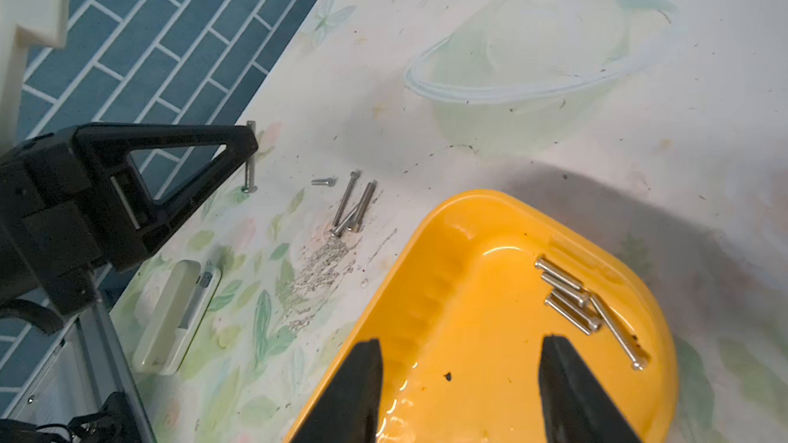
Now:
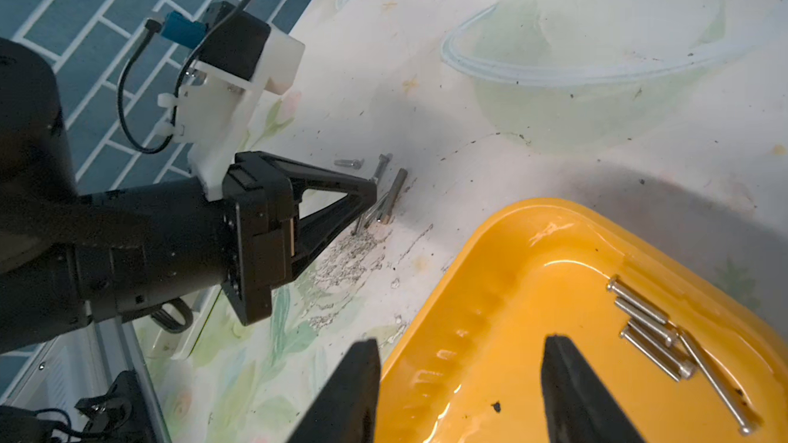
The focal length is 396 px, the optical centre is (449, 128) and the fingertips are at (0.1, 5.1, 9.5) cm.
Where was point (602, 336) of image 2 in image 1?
[532, 306]
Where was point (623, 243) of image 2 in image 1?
[545, 226]
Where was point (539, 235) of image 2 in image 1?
[479, 225]
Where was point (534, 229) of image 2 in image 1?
[474, 220]
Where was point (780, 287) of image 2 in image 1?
[666, 251]
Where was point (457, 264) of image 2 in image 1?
[405, 252]
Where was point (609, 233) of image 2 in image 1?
[534, 219]
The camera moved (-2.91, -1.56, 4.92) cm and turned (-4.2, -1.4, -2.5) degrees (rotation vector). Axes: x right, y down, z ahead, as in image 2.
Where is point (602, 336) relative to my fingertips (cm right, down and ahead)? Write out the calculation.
Same point in image 1: (532, 306)
Lens distortion: small
Corrected for the turn = (532, 306) rotated by (4.2, 1.4, 2.5) degrees = (532, 276)
Shift in x = 532 - 602 = -70 px
Pixels from centre = 532 - 449 = 83 px
Depth = (focal length × move right - pixels from centre × move ahead) / shift = (396 × (-2.91) - 83 × 4.92) / (-70) = (-1152.36 - 408.36) / (-70) = -1560.72 / (-70) = 22.3 cm
Right of the camera ≈ 8.6 cm
Down from the camera ≈ 10.9 cm
Offset = (right, down, depth) - fingertips = (8.6, 10.9, 22.3) - (0.1, 5.1, 9.5) = (8.5, 5.8, 12.8) cm
Is that point where the fingertips would close? no
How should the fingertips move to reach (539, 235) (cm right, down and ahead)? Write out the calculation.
Same point in image 1: (479, 225)
Lens distortion: small
Corrected for the turn = (479, 225) rotated by (4.2, 1.4, 2.5) degrees = (485, 196)
Shift in x = 485 - 539 = -54 px
Pixels from centre = 485 - 449 = 36 px
Depth = (focal length × move right - pixels from centre × move ahead) / shift = (396 × (-2.91) - 36 × 4.92) / (-54) = (-1152.36 - 177.12) / (-54) = -1329.48 / (-54) = 24.6 cm
Right of the camera ≈ 5.6 cm
Down from the camera ≈ 6.2 cm
Offset = (right, down, depth) - fingertips = (5.6, 6.2, 24.6) - (0.1, 5.1, 9.5) = (5.5, 1.1, 15.1) cm
Is that point where the fingertips would close? no
